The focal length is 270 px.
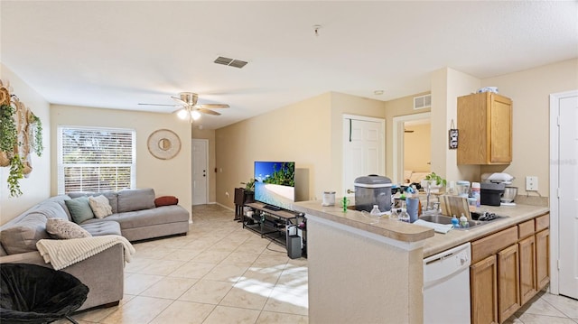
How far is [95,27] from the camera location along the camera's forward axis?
2031 mm

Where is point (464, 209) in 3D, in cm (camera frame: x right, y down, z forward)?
(145, 39, 224)

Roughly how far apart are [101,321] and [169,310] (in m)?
0.54

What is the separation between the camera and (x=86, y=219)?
164 inches

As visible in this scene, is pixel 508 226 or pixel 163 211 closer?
pixel 508 226

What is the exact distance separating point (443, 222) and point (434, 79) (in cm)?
166

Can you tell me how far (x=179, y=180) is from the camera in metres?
5.83

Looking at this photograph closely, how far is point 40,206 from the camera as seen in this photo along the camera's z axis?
3408 millimetres

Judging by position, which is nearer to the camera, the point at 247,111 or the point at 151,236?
the point at 151,236

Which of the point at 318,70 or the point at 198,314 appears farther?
the point at 318,70

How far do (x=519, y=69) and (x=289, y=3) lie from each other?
8.94 feet

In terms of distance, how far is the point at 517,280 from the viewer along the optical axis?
2209 millimetres

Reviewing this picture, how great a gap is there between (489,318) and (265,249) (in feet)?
9.33

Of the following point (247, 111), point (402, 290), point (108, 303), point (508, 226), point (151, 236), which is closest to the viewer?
point (402, 290)

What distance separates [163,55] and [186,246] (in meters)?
2.95

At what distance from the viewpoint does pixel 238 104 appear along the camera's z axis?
477 cm

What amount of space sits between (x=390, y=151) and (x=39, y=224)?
4.54 m

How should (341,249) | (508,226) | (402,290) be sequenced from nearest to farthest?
(402,290), (341,249), (508,226)

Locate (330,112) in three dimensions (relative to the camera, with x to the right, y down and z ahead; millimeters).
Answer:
(604, -714, 3910)

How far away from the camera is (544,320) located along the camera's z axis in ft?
7.45

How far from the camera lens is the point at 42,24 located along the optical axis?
199 centimetres

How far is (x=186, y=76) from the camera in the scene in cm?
314

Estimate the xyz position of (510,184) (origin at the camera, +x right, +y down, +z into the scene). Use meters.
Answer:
(2.47, 0.25, 3.03)
